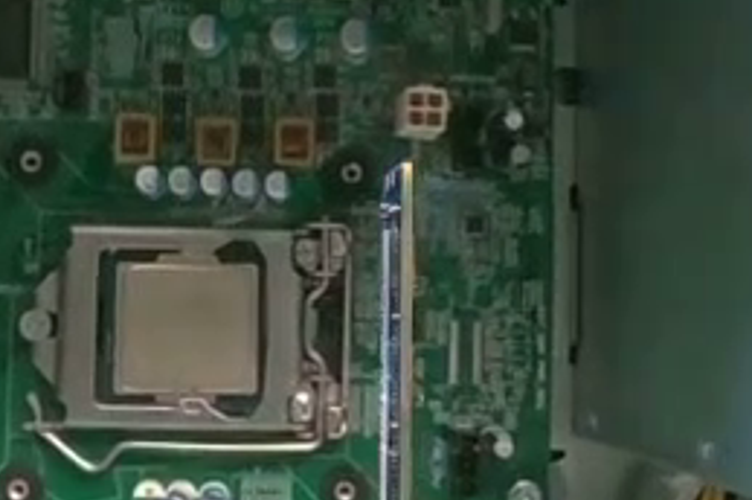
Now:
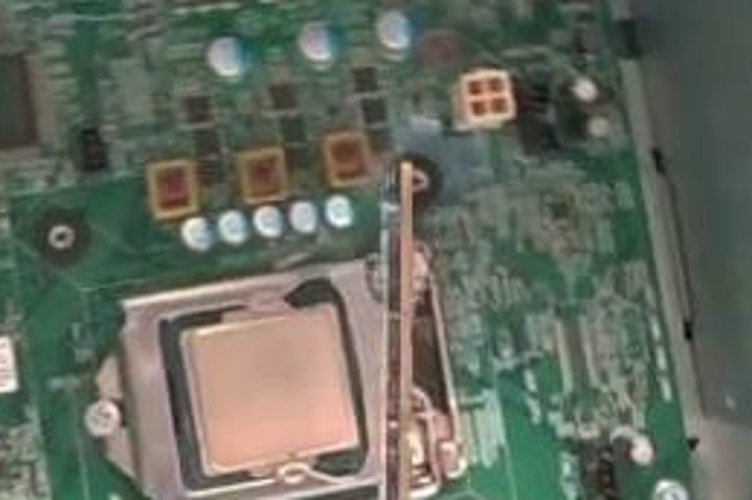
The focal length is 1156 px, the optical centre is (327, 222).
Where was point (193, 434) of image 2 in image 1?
[111, 355]
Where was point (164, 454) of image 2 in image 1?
[82, 368]
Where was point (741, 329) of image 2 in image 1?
[611, 356]
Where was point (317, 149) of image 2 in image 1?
[270, 129]
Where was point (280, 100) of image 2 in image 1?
[246, 80]
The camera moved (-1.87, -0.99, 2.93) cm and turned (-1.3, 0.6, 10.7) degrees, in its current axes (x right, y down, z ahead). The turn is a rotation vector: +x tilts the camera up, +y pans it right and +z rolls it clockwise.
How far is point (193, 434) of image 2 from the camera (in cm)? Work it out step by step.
Same point in image 1: (111, 355)
Lens distortion: small
With the camera's turn undone = (111, 355) rotated by (1.3, -0.6, -10.7) degrees = (125, 368)
Parallax in x = 125 − 193 = -68 px
Pixels from centre = 125 − 327 = -202 px
Depth = (focal length × move right − pixels from centre × move ahead) ÷ parallax = (1156 × (-1.87) − (-202) × 2.93) ÷ (-68) = (-2161.72 − (-591.86)) ÷ (-68) = -1569.86 ÷ (-68) = 23.1 cm
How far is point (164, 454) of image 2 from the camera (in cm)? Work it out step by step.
Same point in image 1: (82, 368)
Lens distortion: small
With the camera's turn undone = (82, 368) rotated by (1.3, -0.6, -10.7) degrees = (99, 386)
Parallax in y = 386 − 454 = -68 px
Pixels from centre = 386 − 222 = 164 px
Depth = (focal length × move down − pixels from centre × move ahead) ÷ parallax = (1156 × (-0.99) − 164 × 2.93) ÷ (-68) = (-1144.44 − 480.52) ÷ (-68) = -1624.96 ÷ (-68) = 23.9 cm
